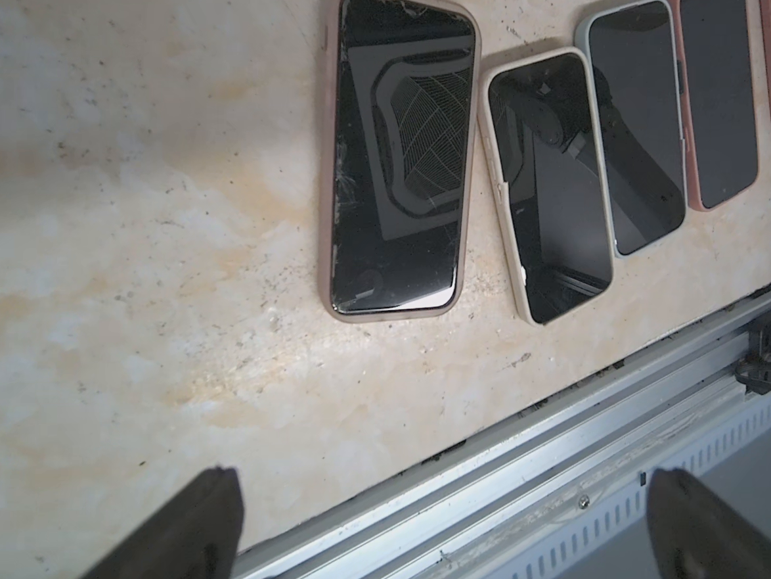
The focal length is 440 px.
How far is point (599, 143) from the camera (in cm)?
27.5
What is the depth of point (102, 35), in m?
0.172
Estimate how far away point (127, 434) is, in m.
0.198
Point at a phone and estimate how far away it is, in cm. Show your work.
Pixel: (400, 39)
Edges: (323, 150), (470, 155)
Apparent size = √((470 − 323)² + (155 − 150)²) = 147 px
Physical size ≈ 7.9 cm
Distance = focal length × physical size ÷ apparent size = 440 × 7.9 ÷ 147 = 23.6 cm
